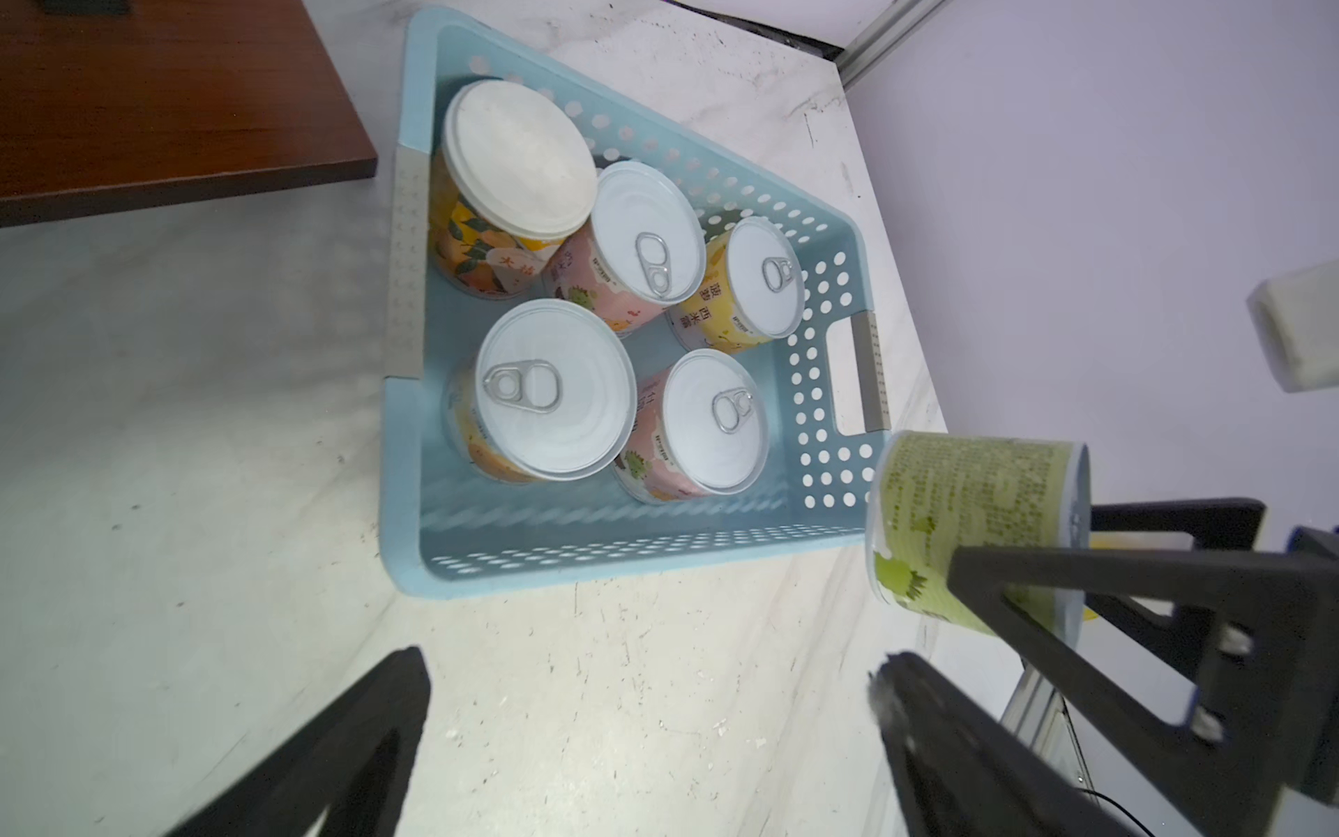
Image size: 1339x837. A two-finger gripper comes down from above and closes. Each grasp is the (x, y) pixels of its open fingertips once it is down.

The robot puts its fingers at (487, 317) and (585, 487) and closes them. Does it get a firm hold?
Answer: Yes

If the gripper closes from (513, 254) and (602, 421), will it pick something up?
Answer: No

